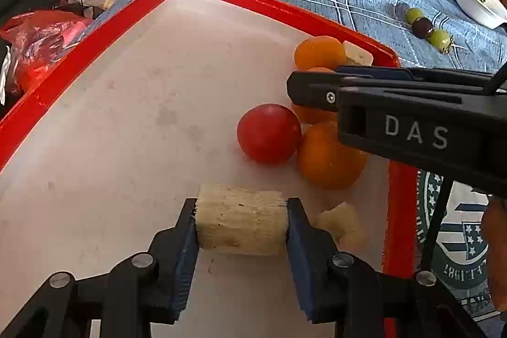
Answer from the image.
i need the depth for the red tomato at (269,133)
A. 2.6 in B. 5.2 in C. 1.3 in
B.
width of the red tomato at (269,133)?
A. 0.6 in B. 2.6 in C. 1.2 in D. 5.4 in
C.
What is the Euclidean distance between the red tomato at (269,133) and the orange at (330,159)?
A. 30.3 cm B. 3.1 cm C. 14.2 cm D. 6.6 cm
B.
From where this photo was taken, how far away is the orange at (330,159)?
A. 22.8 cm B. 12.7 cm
B.
